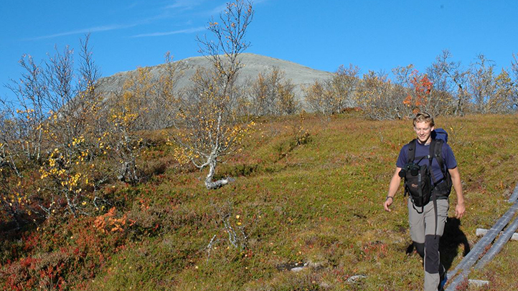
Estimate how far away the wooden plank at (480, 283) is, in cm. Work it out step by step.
Edge pixels: (468, 282), (489, 284)
Physical size ~ 36.8 cm
Size in pixels = sqrt((489 - 468)**2 + (284 - 282)**2) = 21 px
Focal length ~ 370 px
Depth = focal length * physical size / size in pixels = 370 * 36.8 / 21 = 648.4 cm
